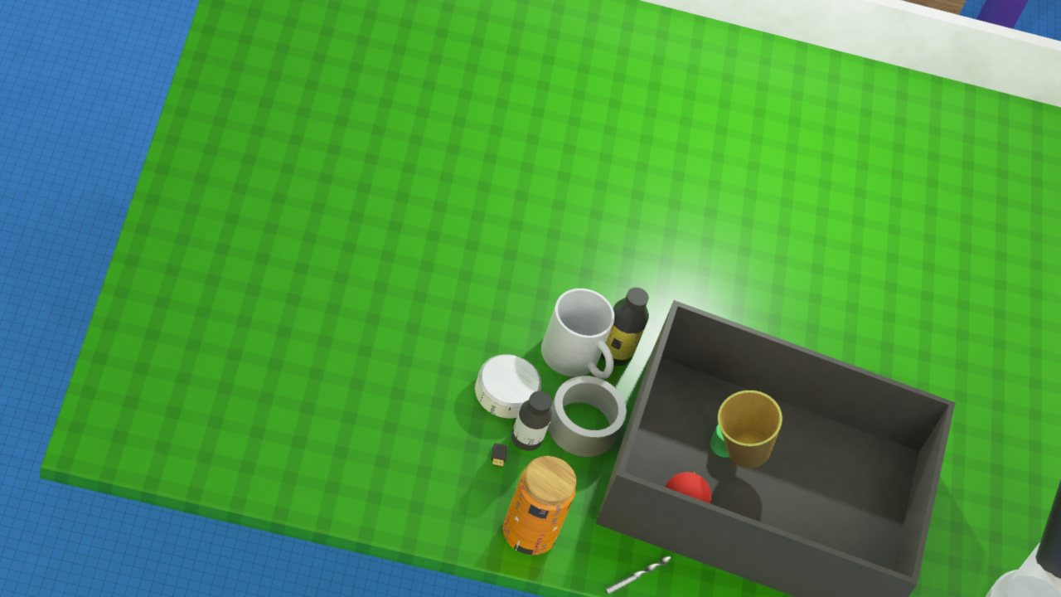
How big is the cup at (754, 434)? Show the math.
Physical size ≈ 9.7 cm
Opposite edges: (741, 392), (764, 463)
Size in pixels = √((764 - 741)² + (463 - 392)²) = 75 px
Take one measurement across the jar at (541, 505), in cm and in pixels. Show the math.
Physical size ≈ 6.9 cm
Opposite edges: (514, 495), (565, 515)
Size in pixels = √((565 - 514)² + (515 - 495)²) = 55 px
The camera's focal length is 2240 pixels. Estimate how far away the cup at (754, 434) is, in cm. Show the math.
Depth = focal length × physical size / size in pixels = 2240 × 9.7 / 75 = 289.7 cm
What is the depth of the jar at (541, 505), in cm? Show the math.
Depth = focal length × physical size / size in pixels = 2240 × 6.9 / 55 = 281.0 cm
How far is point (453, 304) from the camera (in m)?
3.074
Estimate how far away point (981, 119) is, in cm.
349.5
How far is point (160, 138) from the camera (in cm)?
314.4
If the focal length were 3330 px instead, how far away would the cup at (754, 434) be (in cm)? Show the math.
Depth = focal length × physical size / size in pixels = 3330 × 9.7 / 75 = 430.7 cm
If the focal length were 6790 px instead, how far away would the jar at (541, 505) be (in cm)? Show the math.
Depth = focal length × physical size / size in pixels = 6790 × 6.9 / 55 = 851.8 cm
